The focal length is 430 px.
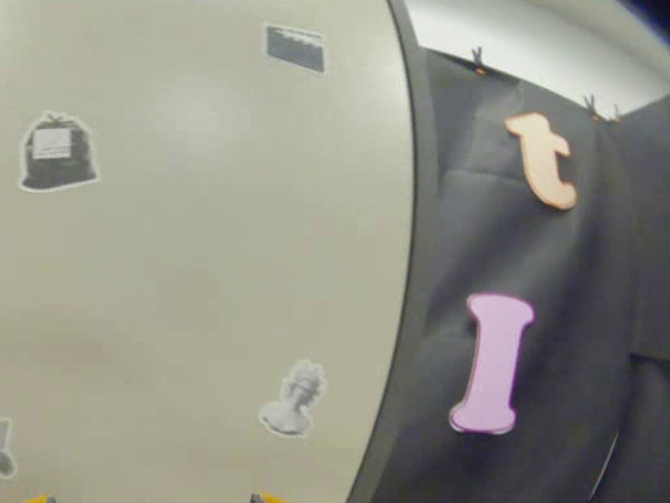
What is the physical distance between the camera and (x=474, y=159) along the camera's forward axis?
3.103 feet

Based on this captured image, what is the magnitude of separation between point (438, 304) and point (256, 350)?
667 millimetres

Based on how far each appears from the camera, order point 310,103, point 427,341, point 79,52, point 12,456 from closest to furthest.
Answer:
point 12,456, point 79,52, point 310,103, point 427,341

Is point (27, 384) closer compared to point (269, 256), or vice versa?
point (27, 384)

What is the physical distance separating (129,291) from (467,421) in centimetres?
75.0

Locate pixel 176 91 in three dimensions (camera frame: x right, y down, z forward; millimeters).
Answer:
(-70, -96, 194)

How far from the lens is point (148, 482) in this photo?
6.44 inches

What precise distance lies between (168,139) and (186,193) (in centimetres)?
3.2

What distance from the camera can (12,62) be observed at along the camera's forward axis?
14.5 centimetres

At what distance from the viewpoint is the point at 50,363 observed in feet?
0.471

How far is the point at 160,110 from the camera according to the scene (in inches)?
7.39

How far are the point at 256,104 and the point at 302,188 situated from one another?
0.057 m

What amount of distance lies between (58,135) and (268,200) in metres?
0.108

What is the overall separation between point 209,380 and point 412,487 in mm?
674

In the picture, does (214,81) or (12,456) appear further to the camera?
(214,81)

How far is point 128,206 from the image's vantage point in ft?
0.568

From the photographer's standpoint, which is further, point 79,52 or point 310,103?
point 310,103

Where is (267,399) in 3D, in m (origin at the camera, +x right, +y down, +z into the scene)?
(-0.032, 0.086, 0.206)

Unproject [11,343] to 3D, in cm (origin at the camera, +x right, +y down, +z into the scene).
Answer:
(-13.3, 4.0, 13.4)

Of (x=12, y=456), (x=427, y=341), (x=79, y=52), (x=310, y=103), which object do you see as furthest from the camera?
(x=427, y=341)

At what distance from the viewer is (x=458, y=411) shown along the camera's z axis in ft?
2.443

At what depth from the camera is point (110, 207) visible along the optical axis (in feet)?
0.551

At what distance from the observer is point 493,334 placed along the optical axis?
2.651 ft
